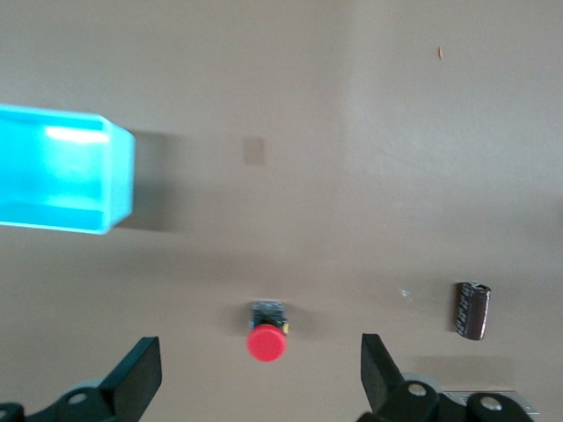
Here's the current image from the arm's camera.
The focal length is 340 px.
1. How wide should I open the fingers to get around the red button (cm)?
About 3.8 centimeters
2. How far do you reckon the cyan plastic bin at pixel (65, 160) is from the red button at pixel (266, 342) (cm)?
About 29.6 centimeters
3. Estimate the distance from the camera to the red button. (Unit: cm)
About 33.5 centimeters
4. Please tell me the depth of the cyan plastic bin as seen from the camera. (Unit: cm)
About 37.7 centimeters
